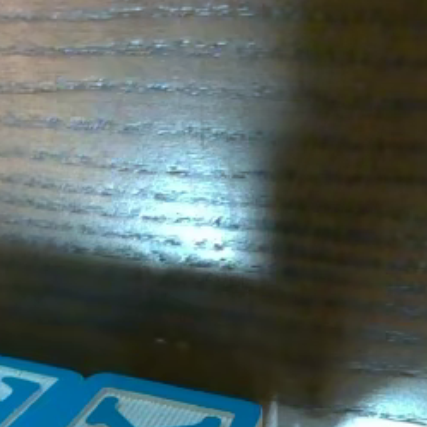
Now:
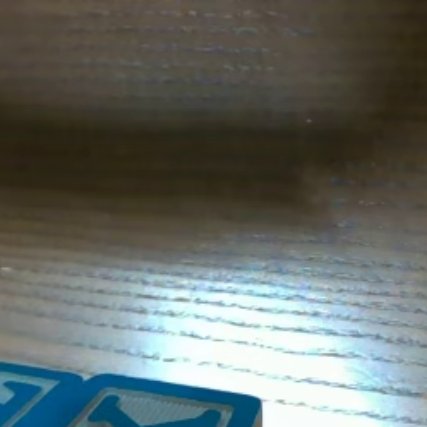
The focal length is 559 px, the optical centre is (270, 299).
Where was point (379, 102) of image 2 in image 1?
out of view
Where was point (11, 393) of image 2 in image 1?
on the gripper
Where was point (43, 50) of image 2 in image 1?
out of view
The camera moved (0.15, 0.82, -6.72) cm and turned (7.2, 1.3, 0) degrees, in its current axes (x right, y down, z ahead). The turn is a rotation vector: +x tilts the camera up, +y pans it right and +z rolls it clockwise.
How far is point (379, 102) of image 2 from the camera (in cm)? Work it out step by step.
In image 1: out of view, so can't triangulate
Depth ≈ 13.7 cm
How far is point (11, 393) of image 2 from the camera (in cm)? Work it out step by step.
In image 1: it moves with the camera, so can't triangulate
Depth ≈ 10.4 cm
